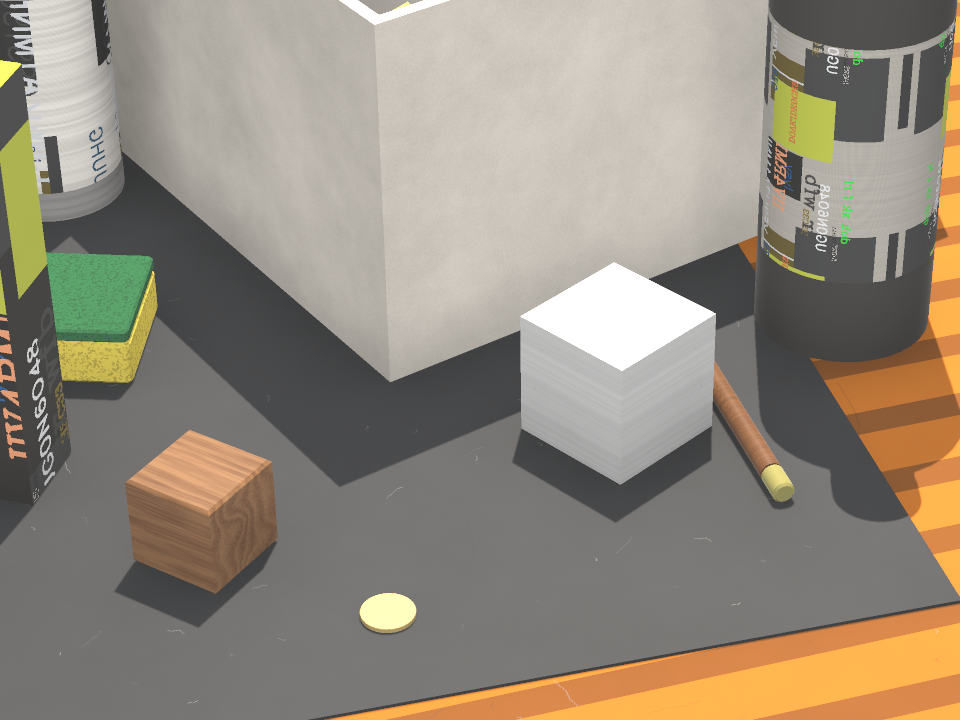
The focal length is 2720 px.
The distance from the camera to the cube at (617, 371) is 1064 mm.
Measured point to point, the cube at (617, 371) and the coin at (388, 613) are 132 mm apart.
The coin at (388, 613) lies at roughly 1027 mm from the camera.
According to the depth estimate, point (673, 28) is 1154 mm from the camera.
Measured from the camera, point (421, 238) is 1127 mm away.
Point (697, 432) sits 1120 mm from the camera.
